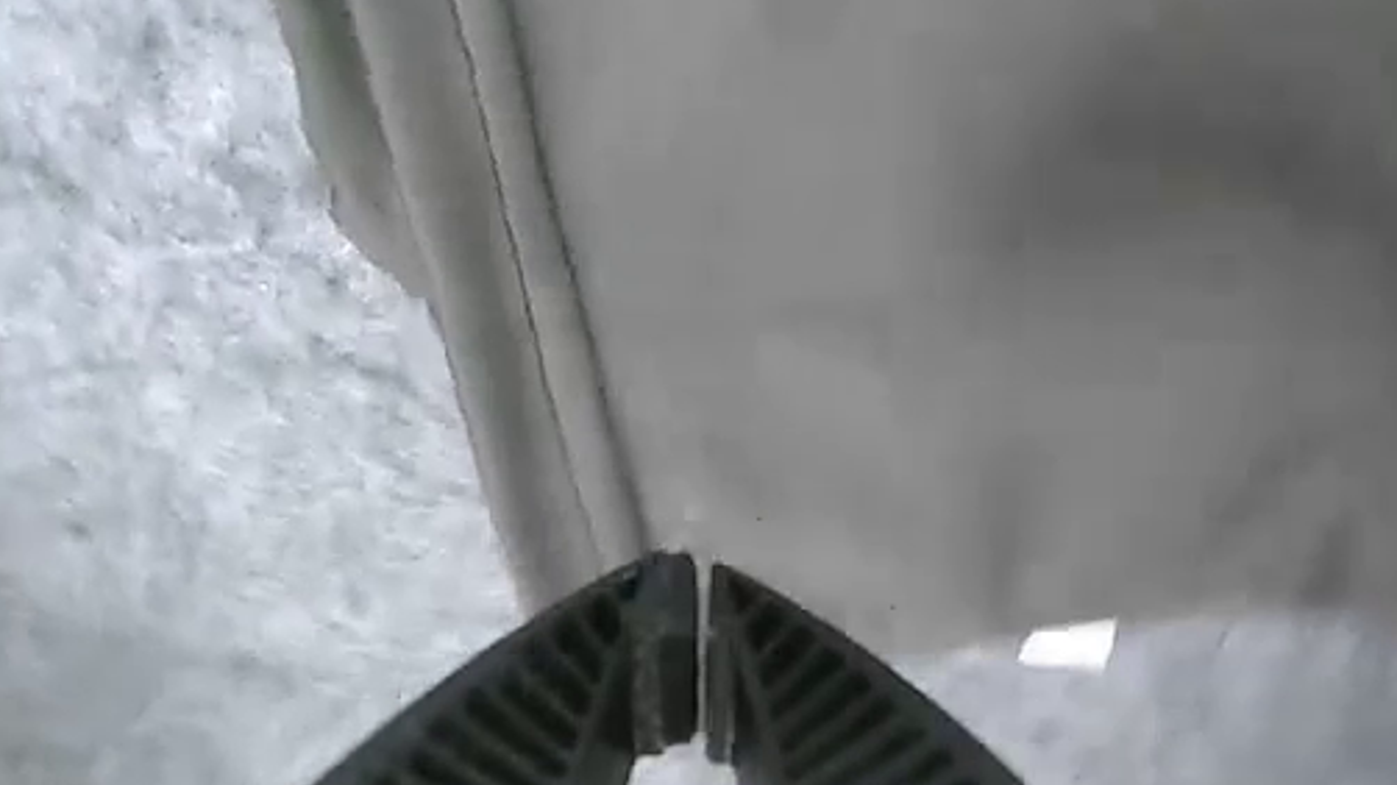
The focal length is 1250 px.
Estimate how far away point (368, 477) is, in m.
0.212
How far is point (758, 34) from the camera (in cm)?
18.1
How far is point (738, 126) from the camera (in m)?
0.186
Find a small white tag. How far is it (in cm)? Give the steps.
Pixel: (1067, 644)
Opposite edges: (1022, 644), (1111, 644)
Span in the image = 1111 - 1022 = 89 px
Real span: about 1.6 cm
Distance from the camera = focal length * real span / span in the image = 1250 * 1.6 / 89 = 22.5 cm
